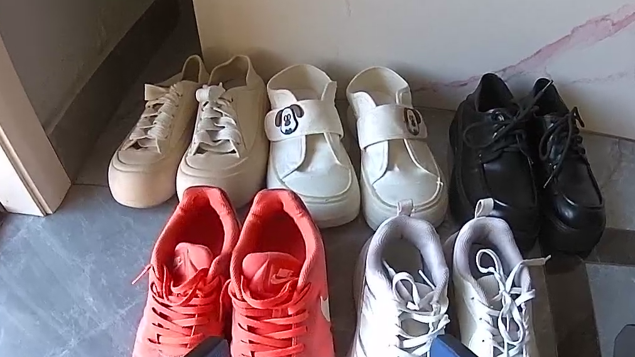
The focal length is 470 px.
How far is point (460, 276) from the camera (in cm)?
41.2
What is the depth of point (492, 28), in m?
0.561
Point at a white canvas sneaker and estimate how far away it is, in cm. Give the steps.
Position in the image: (227, 154)
Endpoints: (195, 123), (266, 136)
Span in pixels = √((266 − 195)² + (136 − 123)²) = 72 px
Actual span ≈ 9.0 cm
Depth = focal length × actual span / span in pixels = 470 × 9.0 / 72 = 58.8 cm
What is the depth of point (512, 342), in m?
0.373
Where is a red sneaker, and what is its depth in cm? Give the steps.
Position in the image: (282, 341)
Endpoints: (233, 321), (329, 322)
Span in pixels = √((329 − 233)² + (322 − 321)²) = 96 px
Actual span ≈ 8.6 cm
Depth = focal length × actual span / span in pixels = 470 × 8.6 / 96 = 42.1 cm
